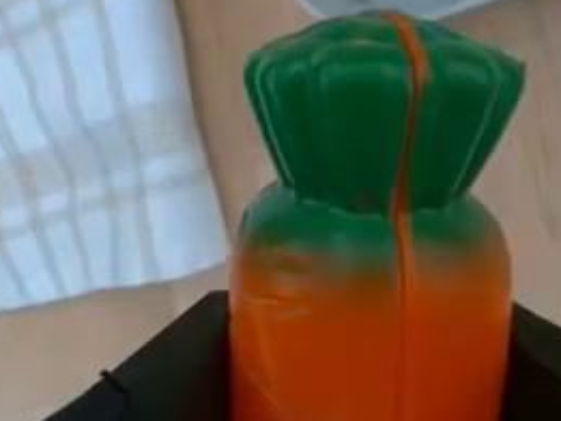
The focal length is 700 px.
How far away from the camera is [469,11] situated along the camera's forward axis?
0.725ft

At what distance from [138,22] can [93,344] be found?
0.13 meters

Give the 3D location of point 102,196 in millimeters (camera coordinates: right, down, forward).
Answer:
(-62, -5, 242)

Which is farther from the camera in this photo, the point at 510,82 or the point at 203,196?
the point at 203,196

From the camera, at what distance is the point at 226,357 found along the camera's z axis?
0.08m

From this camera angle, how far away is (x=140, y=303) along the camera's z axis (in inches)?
10.73

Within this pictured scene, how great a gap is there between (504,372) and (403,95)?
0.04 meters

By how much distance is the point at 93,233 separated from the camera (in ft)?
0.82

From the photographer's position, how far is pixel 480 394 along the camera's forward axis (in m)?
0.08

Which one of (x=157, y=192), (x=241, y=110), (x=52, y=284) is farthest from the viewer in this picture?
(x=52, y=284)

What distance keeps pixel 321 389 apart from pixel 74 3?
0.20 metres

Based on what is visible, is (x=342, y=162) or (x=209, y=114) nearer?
(x=342, y=162)

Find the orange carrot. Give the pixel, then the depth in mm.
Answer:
(372, 342), 72 mm

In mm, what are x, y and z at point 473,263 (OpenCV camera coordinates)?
(21, 6, 75)

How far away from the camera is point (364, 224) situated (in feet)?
0.25

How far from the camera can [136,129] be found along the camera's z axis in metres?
0.23

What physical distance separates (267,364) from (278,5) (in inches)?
7.31

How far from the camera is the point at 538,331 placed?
0.09 metres
